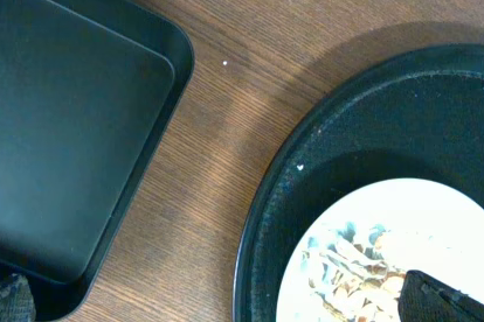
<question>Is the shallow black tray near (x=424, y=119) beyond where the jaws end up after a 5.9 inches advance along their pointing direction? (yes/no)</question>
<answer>yes</answer>
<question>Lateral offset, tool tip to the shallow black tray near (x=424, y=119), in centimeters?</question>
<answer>right 15.7 centimeters</answer>
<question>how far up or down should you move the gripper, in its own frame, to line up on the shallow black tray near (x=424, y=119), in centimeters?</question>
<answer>down 2.7 centimeters</answer>
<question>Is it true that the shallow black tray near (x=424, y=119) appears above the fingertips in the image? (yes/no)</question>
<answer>yes</answer>
